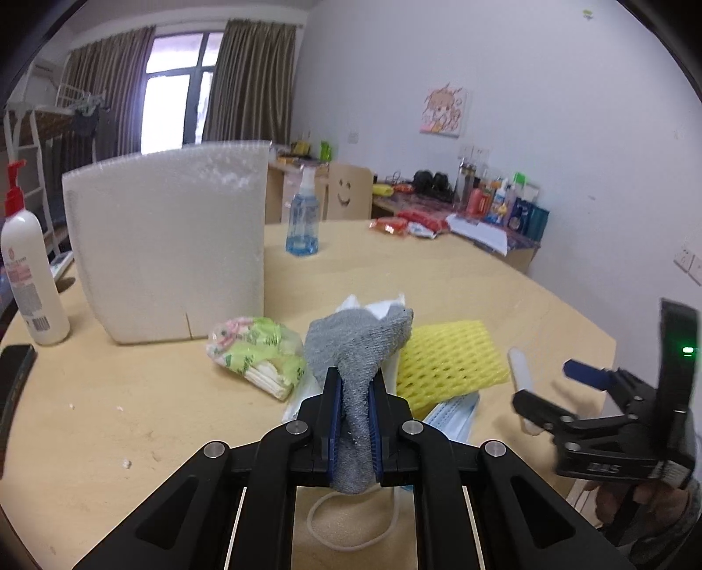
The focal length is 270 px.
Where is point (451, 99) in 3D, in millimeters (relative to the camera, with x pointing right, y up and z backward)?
(541, 1135, -1094)

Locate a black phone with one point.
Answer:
(13, 377)

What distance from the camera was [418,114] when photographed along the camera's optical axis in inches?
51.94

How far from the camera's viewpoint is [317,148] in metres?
2.459

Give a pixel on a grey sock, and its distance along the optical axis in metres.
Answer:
[358, 347], 0.110 metres

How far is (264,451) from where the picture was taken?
0.066m

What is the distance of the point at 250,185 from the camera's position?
16.9 cm

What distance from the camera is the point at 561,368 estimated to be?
0.251 metres

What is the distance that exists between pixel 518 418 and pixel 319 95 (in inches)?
123.25

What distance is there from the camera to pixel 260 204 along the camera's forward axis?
0.181 meters

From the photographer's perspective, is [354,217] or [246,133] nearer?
[354,217]

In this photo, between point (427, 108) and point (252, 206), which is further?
point (427, 108)

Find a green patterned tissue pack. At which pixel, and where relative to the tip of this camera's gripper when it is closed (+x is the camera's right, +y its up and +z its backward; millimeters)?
[255,351], offset (-69, 2, -50)

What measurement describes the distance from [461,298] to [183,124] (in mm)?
3834

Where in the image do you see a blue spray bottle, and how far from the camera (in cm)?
[303, 219], 37.1 cm

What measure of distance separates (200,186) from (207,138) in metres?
3.513

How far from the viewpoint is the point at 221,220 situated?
0.568ft

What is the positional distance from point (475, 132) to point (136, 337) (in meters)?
1.501

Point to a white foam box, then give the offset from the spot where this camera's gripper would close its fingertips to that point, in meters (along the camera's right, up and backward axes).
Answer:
[167, 250], offset (-0.138, 0.076, -0.034)

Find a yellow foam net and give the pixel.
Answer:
[448,355]

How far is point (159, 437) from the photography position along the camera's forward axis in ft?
0.430

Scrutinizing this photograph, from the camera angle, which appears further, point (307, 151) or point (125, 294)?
point (307, 151)

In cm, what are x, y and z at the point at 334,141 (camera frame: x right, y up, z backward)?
(-17.4, 151.0, -216.6)
